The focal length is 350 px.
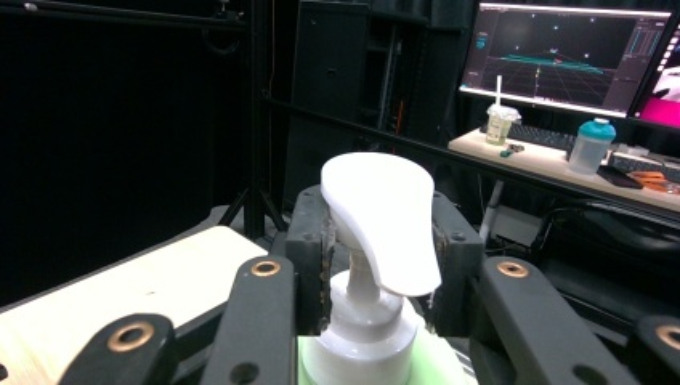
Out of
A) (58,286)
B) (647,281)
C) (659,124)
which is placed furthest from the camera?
(58,286)

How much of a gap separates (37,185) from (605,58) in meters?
1.954

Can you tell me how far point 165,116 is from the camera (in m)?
1.408

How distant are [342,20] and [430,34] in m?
0.560

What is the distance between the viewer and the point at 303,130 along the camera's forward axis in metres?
1.763

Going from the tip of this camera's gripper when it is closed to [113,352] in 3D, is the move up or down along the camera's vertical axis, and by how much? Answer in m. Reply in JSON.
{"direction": "down", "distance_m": 0.017}

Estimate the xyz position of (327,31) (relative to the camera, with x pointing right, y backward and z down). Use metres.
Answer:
(-0.050, -1.495, -0.692)

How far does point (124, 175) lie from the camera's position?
4.427 ft

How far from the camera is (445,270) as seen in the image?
0.256ft

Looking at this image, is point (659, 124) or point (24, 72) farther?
point (659, 124)

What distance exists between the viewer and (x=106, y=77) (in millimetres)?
1181

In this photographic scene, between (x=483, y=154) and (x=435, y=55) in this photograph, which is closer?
(x=483, y=154)

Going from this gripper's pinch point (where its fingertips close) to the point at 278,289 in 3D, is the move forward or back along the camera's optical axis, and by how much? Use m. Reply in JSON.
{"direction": "back", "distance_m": 0.049}

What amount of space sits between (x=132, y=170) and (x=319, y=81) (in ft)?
2.852

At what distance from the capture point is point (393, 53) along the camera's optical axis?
1922mm

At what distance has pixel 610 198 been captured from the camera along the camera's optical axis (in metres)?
0.877

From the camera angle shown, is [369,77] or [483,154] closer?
[483,154]

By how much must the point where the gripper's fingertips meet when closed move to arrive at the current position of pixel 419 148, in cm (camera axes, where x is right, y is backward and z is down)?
(24.7, -100.5, -14.7)

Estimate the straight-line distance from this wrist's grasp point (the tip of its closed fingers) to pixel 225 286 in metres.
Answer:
0.575

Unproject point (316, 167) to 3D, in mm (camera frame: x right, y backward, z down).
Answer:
(-119, -1823, -128)

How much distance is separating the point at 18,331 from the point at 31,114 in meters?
0.853

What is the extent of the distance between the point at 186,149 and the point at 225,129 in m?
0.222

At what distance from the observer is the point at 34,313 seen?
528mm

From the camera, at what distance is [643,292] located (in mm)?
1016

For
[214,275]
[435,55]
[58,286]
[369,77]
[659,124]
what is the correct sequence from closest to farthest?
[214,275], [659,124], [58,286], [435,55], [369,77]

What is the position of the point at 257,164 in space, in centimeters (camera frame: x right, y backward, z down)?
(-39.1, -166.3, -13.2)

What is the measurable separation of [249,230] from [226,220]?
0.194m
